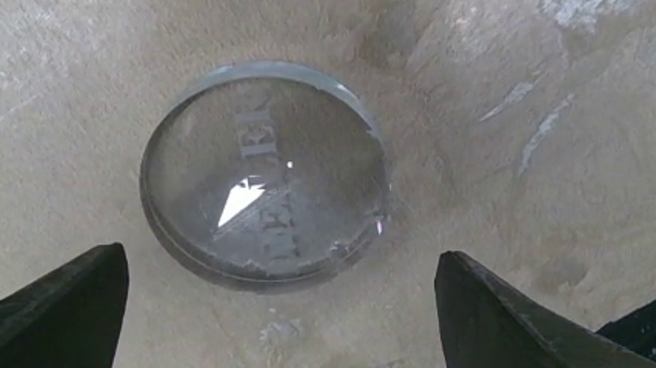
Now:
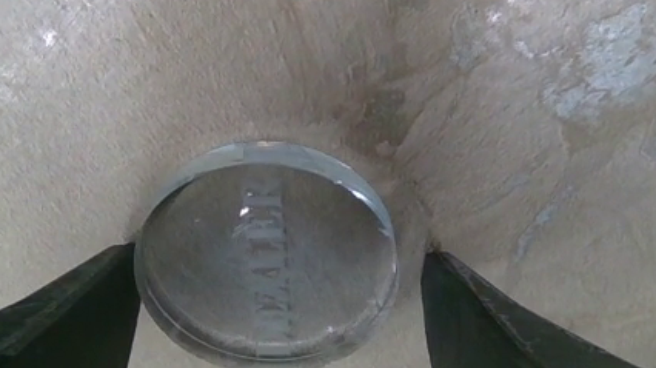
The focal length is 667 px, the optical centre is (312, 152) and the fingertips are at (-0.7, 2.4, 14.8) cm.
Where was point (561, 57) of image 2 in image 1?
out of view
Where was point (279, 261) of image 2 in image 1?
[278, 177]
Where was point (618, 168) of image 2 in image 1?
[614, 75]
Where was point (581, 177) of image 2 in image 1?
[580, 85]
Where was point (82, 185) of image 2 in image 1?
[106, 103]
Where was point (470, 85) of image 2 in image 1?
out of view
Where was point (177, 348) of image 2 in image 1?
[192, 275]
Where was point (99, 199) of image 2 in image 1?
[122, 116]
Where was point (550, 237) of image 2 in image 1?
[552, 147]
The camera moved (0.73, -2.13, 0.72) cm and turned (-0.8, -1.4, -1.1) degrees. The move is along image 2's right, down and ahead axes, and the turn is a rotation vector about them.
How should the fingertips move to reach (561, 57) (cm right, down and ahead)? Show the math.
In image 1: out of view, so can't triangulate
Depth by eye ≈ 12.9 cm
Right of the camera = (x - centre x) · depth / focal length = (561 - 312) · 12.9 / 667 = 4.8 cm
Down from the camera = (y - centre y) · depth / focal length = (57 - 152) · 12.9 / 667 = -1.8 cm
From the fingertips = (right, down, depth) - fingertips = (4.8, -1.8, 12.9) - (-0.7, 2.4, 14.8) = (5.5, -4.2, -1.9) cm
Would closing now pinch that exact spot? no
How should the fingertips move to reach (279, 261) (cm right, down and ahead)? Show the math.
In image 1: (278, 177)
Lens distortion: small
With the camera's turn undone = (278, 177) rotated by (0.8, 1.4, 1.1) degrees = (294, 167)
Disparity in y = 167 - 261 = -94 px
Pixels from centre = 167 - 152 = 15 px
Depth = (focal length · move down - pixels from centre · move ahead) / disparity = (667 · (-2.13) - 15 · 0.72) / (-94) = (-1420.71 - 10.8) / (-94) = -1431.51 / (-94) = 15.2 cm
Right of the camera = (x - centre x) · depth / focal length = (279 - 312) · 15.2 / 667 = -0.8 cm
Down from the camera = (y - centre y) · depth / focal length = (261 - 152) · 15.2 / 667 = 2.5 cm
From the fingertips = (right, down, depth) - fingertips = (-0.8, 2.5, 15.2) - (-0.7, 2.4, 14.8) = (-0.1, 0.1, 0.4) cm
Would closing now pinch that exact spot? yes
